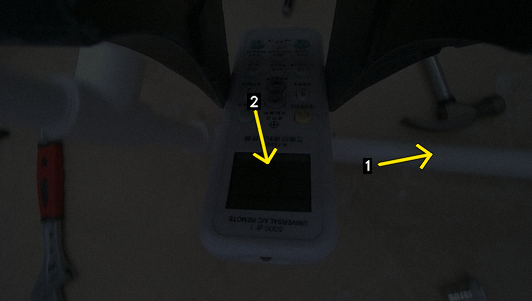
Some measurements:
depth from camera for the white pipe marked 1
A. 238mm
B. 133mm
A. 238mm
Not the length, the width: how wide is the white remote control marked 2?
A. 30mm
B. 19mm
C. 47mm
C. 47mm
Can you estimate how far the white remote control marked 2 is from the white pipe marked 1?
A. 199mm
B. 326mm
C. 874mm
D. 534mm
A. 199mm
